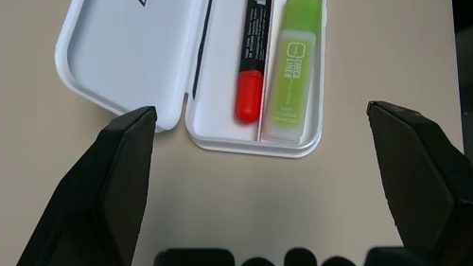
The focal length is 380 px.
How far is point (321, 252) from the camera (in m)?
0.210
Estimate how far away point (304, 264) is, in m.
0.064
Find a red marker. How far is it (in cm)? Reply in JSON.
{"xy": [249, 95], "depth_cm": 24.3}
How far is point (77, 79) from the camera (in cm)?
18.4
